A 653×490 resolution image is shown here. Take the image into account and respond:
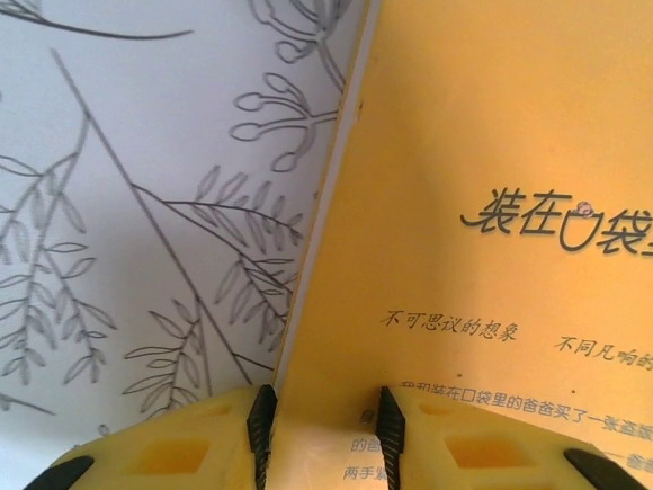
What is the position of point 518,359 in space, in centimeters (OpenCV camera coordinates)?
(4.0, 2.4, 9.3)

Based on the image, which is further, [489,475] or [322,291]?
[322,291]

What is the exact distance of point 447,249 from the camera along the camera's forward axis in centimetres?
8.3

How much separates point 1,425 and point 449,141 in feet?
0.329

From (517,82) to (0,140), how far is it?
8.8 cm

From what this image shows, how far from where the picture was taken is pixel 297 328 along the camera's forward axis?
0.084 meters

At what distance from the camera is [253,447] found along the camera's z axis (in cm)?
7.8

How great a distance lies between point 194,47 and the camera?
75 millimetres

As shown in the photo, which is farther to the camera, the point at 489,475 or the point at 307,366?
the point at 307,366

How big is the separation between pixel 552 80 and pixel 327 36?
4.1 cm

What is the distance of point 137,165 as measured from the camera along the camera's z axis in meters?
0.077

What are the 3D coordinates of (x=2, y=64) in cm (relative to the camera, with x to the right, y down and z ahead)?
(-5.1, -2.9, 6.8)

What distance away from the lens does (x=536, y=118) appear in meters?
0.079

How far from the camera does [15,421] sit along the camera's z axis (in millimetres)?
84

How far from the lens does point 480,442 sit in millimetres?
70

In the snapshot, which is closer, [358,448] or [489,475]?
[489,475]

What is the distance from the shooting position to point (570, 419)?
10.0 cm

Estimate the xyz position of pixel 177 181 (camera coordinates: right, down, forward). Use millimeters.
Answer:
(-27, -12, 80)

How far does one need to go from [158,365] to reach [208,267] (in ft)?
0.076

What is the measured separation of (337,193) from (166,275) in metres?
0.037

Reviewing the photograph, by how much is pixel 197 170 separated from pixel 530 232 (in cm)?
6.4
